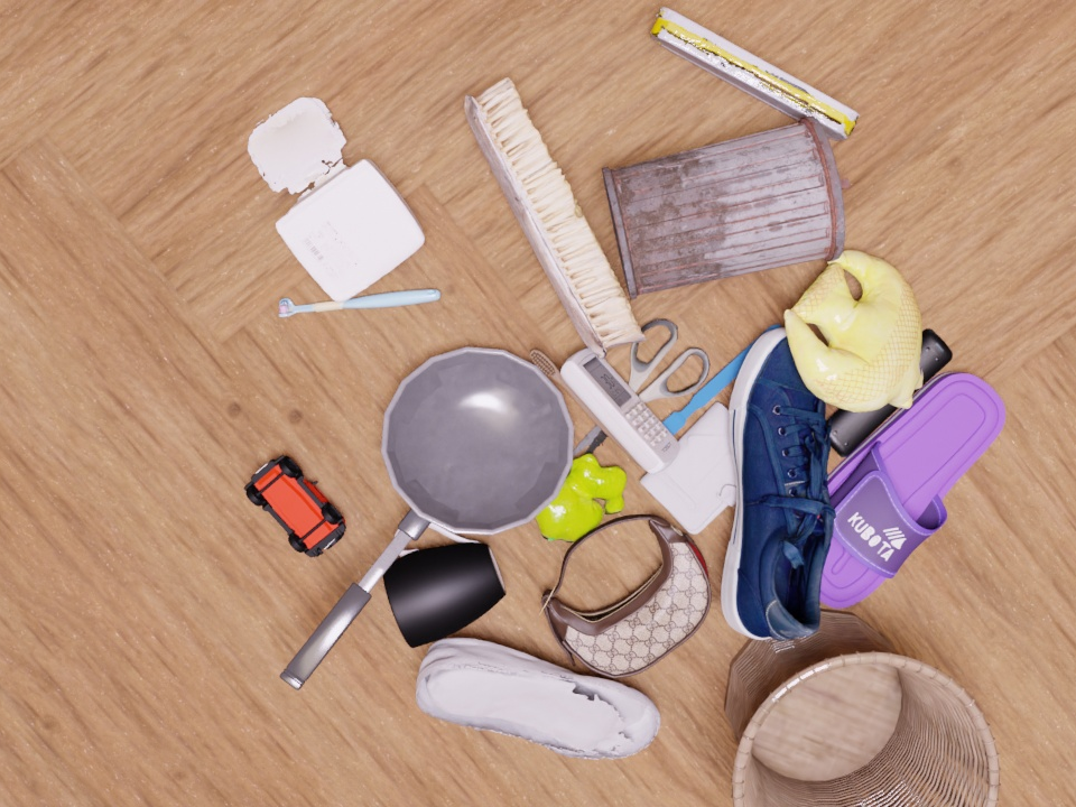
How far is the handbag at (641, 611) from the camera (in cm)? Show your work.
Edge pixels: (561, 646), (697, 545)
True size across the view: about 16.5 cm
Size in the image = sqrt((697 - 561)^2 + (646 - 545)^2) = 169 px
Focal length: about 1030 px
Depth = focal length * true size / size in the image = 1030 * 16.5 / 169 = 100.6 cm
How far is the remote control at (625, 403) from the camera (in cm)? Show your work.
Edge pixels: (568, 358), (668, 464)
True size across the view: about 13.7 cm
Size in the image = sqrt((668 - 568)^2 + (464 - 358)^2) = 146 px
Depth = focal length * true size / size in the image = 1030 * 13.7 / 146 = 96.7 cm
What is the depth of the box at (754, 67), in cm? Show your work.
Edge pixels: (655, 21), (852, 130)
True size across the view: about 20.8 cm
Size in the image = sqrt((852 - 655)^2 + (130 - 21)^2) = 225 px
Depth = focal length * true size / size in the image = 1030 * 20.8 / 225 = 95.2 cm
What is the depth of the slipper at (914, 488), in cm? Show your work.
Edge pixels: (1005, 406), (820, 598)
True size across the view: about 25.5 cm
Size in the image = sqrt((1005 - 820)^2 + (598 - 406)^2) = 267 px
Depth = focal length * true size / size in the image = 1030 * 25.5 / 267 = 98.4 cm
